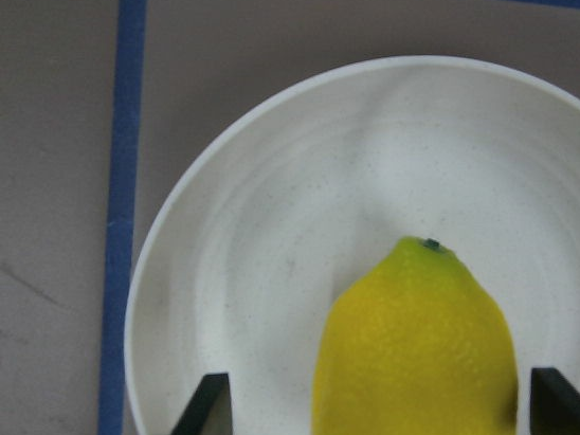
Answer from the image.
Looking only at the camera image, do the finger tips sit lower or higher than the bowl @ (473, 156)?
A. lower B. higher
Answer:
A
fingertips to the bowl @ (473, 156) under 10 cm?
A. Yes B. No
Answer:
A
